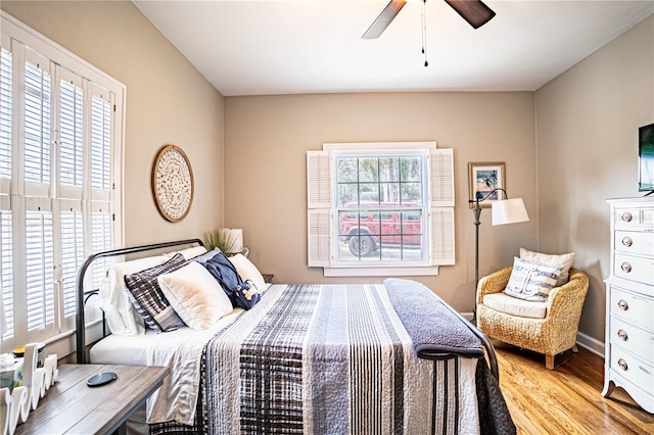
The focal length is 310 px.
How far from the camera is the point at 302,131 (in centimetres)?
375

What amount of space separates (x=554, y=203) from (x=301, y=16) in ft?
10.5

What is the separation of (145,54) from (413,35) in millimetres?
2067

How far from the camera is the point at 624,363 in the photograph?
2.10 m

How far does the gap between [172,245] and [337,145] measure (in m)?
2.10

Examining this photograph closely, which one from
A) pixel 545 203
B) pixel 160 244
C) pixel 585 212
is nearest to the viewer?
pixel 160 244

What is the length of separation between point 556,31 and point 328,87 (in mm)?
2099

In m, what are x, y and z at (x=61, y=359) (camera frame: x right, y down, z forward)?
(-1.36, 0.73, 1.62)

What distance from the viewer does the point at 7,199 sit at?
133cm

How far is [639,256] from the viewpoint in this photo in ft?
6.51

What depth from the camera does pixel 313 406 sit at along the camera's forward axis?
151cm

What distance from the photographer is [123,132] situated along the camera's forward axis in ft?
6.75

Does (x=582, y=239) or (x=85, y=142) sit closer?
(x=85, y=142)

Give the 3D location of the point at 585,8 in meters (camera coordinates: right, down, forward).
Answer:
(1.86, -1.51, 2.27)

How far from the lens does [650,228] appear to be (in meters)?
1.92

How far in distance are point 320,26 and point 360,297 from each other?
214cm

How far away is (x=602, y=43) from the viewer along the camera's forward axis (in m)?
2.73

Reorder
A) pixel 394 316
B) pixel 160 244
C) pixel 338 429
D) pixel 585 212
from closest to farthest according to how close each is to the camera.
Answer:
pixel 338 429 < pixel 394 316 < pixel 160 244 < pixel 585 212

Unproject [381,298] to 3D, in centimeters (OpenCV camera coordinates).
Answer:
(43, 64, 246)

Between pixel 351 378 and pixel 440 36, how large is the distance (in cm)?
262

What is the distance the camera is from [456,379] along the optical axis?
1.48 m

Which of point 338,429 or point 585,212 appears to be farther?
point 585,212
